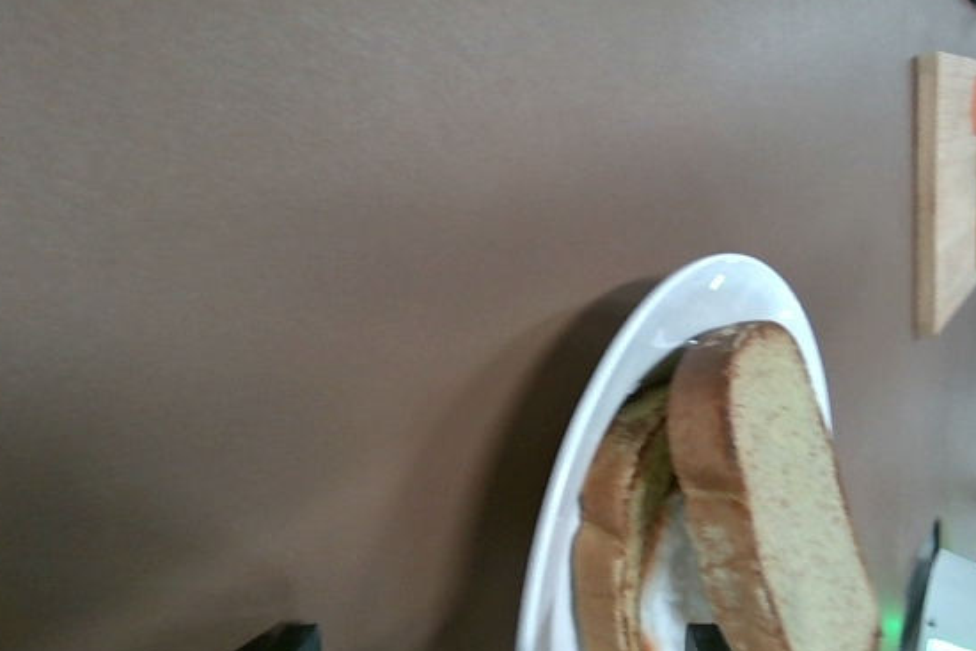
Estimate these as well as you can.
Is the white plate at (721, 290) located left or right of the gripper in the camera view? right
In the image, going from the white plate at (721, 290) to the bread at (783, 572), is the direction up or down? down
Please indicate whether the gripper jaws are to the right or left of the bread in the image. left
